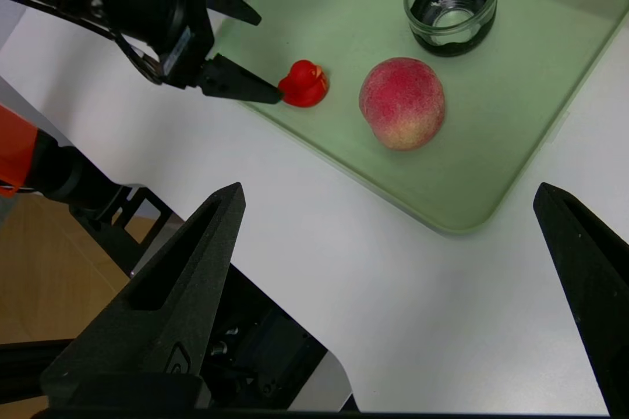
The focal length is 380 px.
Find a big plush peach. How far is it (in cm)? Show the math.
Pixel: (402, 100)
Edges: (381, 62), (427, 142)
Size in the image = √((427 - 381)² + (142 - 62)²) = 92 px
Actual size ≈ 7.4 cm
Depth = focal length × actual size / size in the image = 380 × 7.4 / 92 = 30.6 cm
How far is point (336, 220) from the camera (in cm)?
35.9
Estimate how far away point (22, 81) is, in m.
0.579
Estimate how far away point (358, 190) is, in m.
0.359
